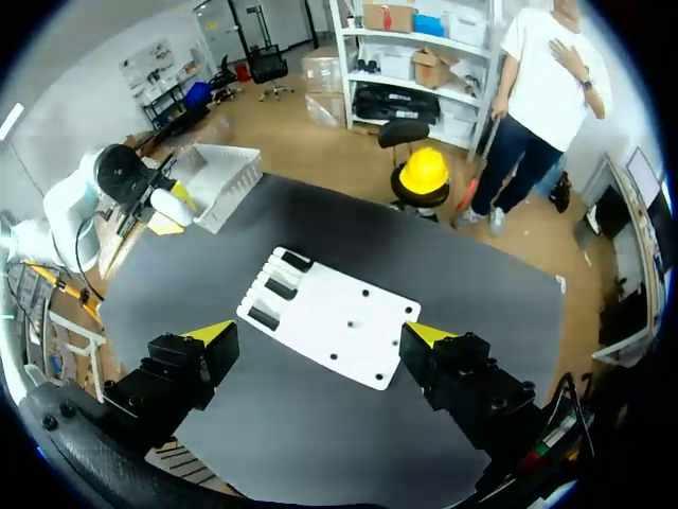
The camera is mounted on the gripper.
camera-to-board @ <349, 329> distance:
35.3 cm.
farther target (the spot at <392, 267>, the spot at <284, 173>):
The spot at <284, 173>.
range to the spot at <372, 245>:
43.4 cm.
distance from camera to the spot at <290, 365>:
33.8 cm.
